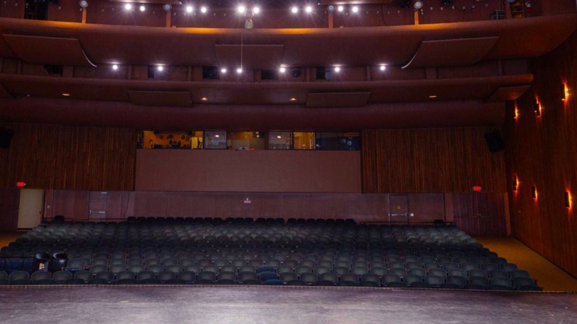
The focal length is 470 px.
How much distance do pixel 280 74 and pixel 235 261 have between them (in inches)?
255

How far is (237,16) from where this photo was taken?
36.1ft

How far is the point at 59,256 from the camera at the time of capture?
33.0 ft

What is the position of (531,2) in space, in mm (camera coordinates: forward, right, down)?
(10876, 5435, -3612)

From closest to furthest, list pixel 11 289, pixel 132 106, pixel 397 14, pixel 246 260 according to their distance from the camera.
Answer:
pixel 11 289 → pixel 246 260 → pixel 397 14 → pixel 132 106

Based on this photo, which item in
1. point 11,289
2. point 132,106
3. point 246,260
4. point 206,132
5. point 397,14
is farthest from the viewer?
point 206,132

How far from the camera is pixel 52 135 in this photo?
16.2 m

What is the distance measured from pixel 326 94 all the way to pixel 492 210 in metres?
7.36

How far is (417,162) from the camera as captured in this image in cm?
1731

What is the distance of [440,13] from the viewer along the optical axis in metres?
11.5

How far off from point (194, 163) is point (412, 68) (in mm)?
8384

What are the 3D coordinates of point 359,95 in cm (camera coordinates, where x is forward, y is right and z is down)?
(1425, 210, -202)

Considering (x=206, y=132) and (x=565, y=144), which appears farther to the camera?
(x=206, y=132)

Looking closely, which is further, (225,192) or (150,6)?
(225,192)

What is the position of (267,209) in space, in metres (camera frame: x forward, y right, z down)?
(17.63, -0.82, 1.72)

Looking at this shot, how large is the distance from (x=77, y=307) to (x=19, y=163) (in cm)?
1379

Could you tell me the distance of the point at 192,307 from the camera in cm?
442

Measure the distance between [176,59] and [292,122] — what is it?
488cm

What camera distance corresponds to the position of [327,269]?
30.9 feet

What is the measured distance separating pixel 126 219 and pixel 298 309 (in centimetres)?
1344

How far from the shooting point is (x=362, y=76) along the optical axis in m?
13.8

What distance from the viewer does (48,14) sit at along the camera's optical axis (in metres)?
10.6

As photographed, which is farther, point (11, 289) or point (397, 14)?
point (397, 14)
